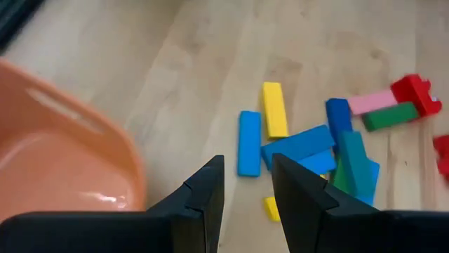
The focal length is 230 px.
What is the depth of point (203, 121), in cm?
27.2
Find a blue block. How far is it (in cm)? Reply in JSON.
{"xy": [248, 166], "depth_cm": 24.9}
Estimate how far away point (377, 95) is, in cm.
31.1
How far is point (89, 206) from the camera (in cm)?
22.0
